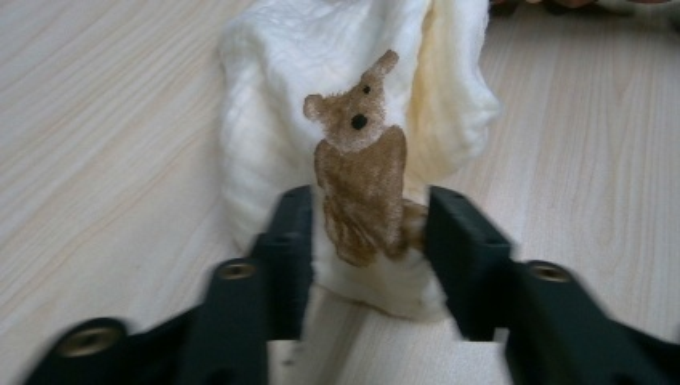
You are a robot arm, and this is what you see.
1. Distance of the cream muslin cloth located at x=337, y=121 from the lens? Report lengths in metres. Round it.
Estimated at 0.10 m.
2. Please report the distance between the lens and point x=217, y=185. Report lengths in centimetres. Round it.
Close to 15 cm.
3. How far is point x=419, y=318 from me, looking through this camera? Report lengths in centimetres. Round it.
Its depth is about 13 cm.
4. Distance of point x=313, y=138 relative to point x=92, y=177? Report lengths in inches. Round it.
The distance is about 4 in.
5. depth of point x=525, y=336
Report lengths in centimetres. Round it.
6 cm, roughly.
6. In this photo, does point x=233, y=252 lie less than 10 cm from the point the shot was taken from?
no
